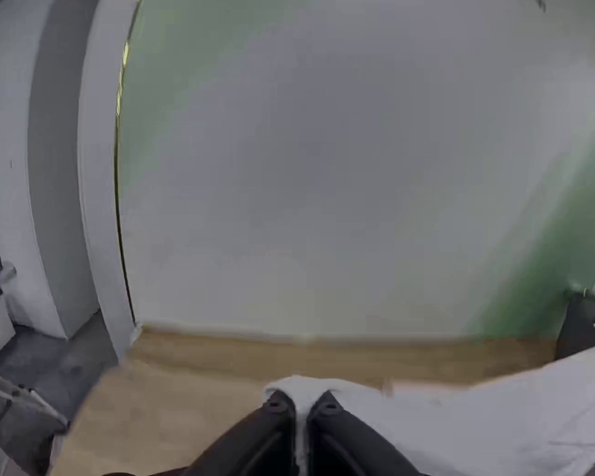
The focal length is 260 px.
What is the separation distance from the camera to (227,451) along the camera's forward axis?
0.056 metres

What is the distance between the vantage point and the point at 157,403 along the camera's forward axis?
0.841 ft

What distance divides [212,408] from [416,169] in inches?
16.61

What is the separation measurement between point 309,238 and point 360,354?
0.213 meters

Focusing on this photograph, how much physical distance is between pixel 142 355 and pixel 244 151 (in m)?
0.333

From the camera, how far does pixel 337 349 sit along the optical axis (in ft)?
1.320

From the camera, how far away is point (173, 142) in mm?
316

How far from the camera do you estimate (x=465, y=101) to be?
310 millimetres

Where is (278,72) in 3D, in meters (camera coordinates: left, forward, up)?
(0.025, 0.298, 0.214)

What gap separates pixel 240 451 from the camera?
0.056 m

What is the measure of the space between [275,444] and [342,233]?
317 mm

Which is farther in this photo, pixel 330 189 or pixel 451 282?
pixel 451 282

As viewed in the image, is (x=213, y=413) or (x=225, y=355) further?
(x=225, y=355)

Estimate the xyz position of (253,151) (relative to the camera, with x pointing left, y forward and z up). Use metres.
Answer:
(0.056, 0.328, 0.113)

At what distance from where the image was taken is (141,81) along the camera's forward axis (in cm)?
28.4

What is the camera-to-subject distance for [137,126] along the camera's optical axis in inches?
11.97

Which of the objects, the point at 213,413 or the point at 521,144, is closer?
the point at 213,413

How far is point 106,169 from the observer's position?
0.317 m

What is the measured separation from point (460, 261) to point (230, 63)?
0.456m

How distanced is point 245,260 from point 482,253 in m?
0.400

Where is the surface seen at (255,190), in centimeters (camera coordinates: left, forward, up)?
(5.5, 34.3, 6.4)
